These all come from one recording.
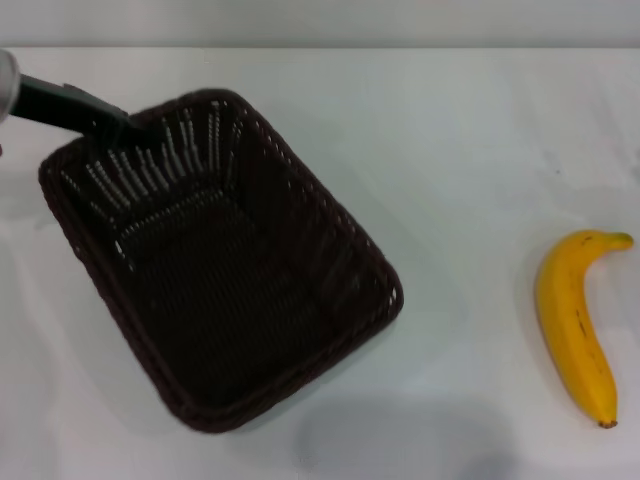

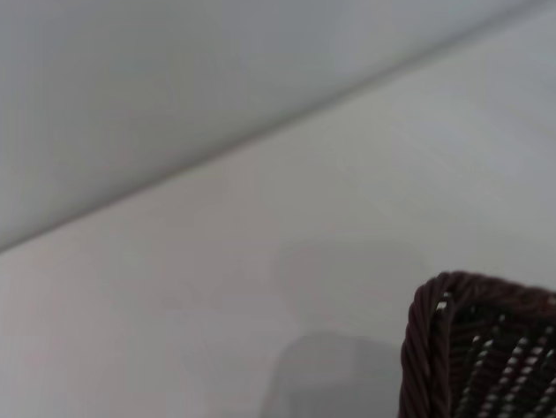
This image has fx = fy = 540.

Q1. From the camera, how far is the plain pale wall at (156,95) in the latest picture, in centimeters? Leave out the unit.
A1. 34.6

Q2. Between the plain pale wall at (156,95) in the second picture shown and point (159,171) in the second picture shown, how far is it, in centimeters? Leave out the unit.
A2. 6.6

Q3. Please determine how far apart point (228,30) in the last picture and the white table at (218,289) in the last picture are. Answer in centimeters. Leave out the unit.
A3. 16.4

